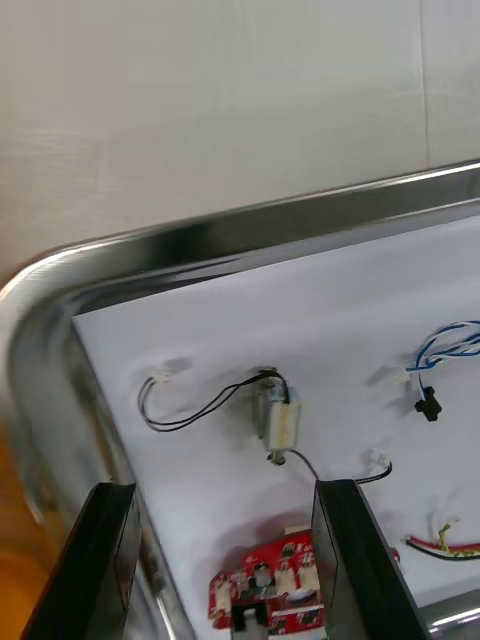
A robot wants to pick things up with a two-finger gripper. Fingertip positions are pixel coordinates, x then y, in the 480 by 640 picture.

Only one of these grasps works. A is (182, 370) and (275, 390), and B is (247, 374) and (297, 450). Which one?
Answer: B

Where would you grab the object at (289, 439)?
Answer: [[226, 405], [312, 422]]

